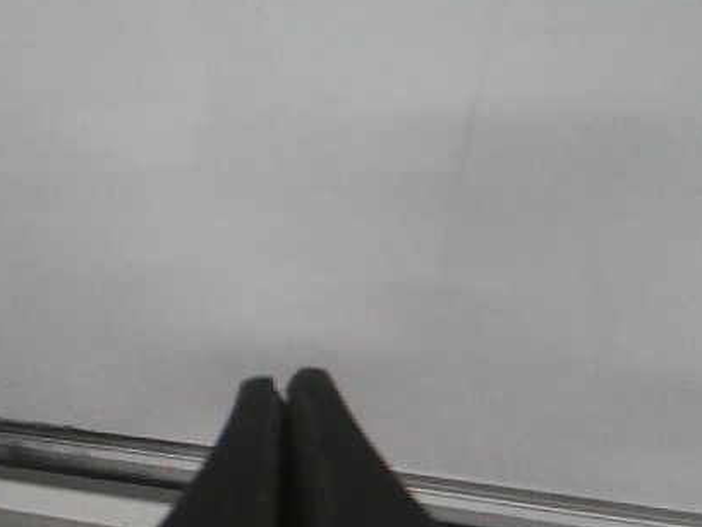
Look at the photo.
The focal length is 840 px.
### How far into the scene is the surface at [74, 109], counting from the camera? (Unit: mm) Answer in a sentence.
The z-distance from the camera to the surface at [74, 109] is 214 mm.

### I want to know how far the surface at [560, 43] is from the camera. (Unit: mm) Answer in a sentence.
From where the picture was taken, the surface at [560, 43] is about 178 mm away.

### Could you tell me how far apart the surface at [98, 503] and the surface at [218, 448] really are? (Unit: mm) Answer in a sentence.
The vector from the surface at [98, 503] to the surface at [218, 448] has a length of 281 mm.

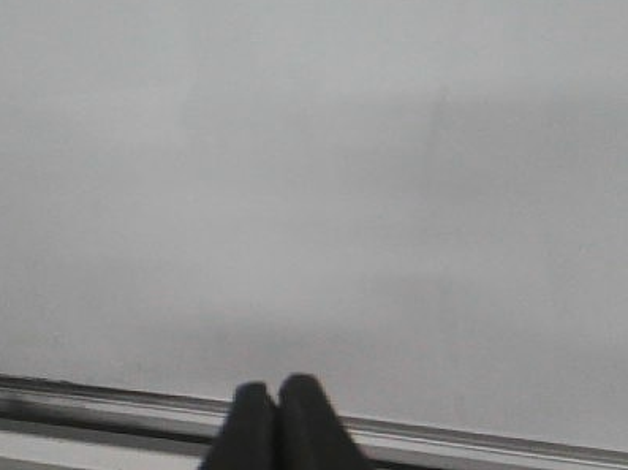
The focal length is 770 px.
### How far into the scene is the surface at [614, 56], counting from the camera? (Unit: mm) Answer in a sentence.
The z-distance from the camera to the surface at [614, 56] is 173 mm.

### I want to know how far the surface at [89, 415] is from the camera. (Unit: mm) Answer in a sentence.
From where the picture was taken, the surface at [89, 415] is about 311 mm away.

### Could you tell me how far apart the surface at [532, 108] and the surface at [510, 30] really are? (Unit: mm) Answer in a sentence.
The vector from the surface at [532, 108] to the surface at [510, 30] has a length of 20 mm.

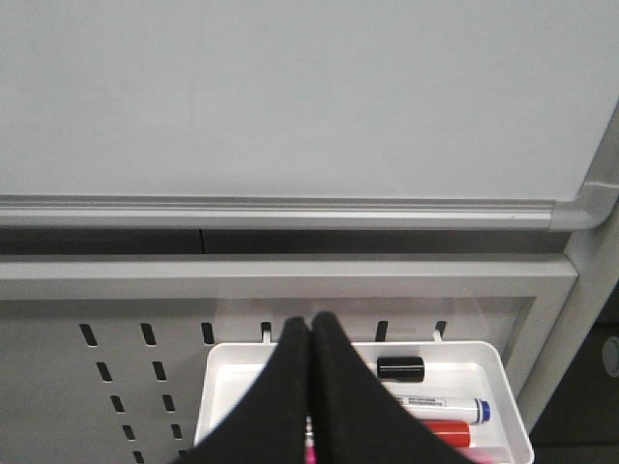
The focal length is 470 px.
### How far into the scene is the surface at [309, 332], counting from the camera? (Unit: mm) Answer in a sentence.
The z-distance from the camera to the surface at [309, 332] is 102 mm.

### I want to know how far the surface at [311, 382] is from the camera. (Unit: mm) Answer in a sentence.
From where the picture was taken, the surface at [311, 382] is about 90 mm away.

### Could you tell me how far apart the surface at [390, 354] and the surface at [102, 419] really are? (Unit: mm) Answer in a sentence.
The vector from the surface at [390, 354] to the surface at [102, 419] has a length of 238 mm.

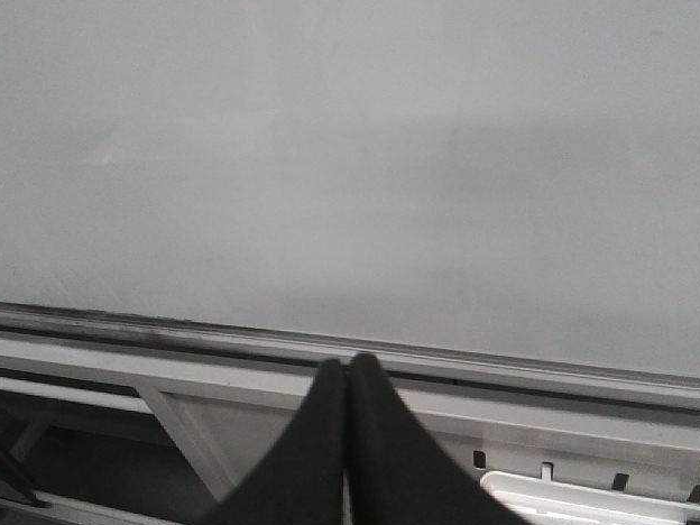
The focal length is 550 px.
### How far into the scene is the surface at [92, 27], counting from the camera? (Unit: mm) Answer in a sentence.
The z-distance from the camera to the surface at [92, 27] is 192 mm.

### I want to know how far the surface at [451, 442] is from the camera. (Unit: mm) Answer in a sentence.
From where the picture was taken, the surface at [451, 442] is about 343 mm away.

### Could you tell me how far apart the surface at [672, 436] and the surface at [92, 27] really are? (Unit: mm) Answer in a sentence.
The vector from the surface at [672, 436] to the surface at [92, 27] has a length of 313 mm.

